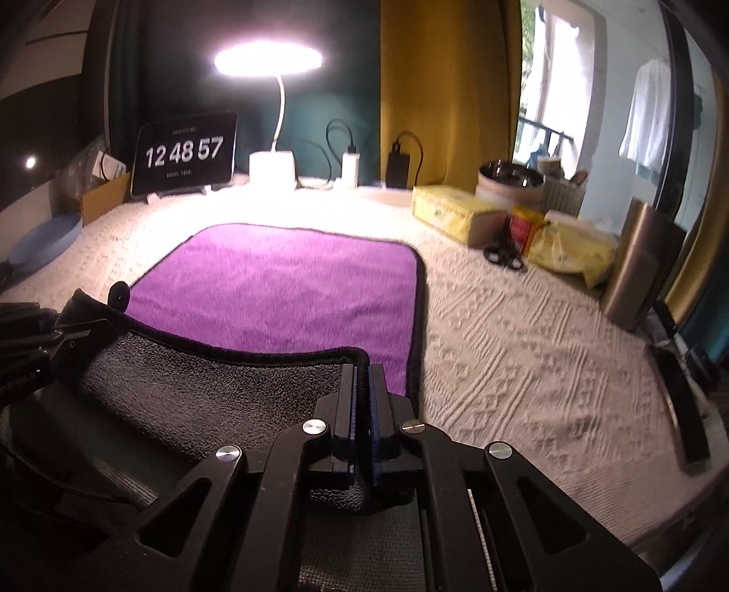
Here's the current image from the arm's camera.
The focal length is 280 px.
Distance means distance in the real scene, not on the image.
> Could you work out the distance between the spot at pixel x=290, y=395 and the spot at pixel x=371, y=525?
8.4cm
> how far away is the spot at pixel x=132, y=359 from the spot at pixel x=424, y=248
32.9cm
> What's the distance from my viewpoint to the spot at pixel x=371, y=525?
10.3cm
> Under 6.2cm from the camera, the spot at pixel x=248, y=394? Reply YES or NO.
NO
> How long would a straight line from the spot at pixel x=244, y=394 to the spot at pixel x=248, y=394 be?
0.3cm
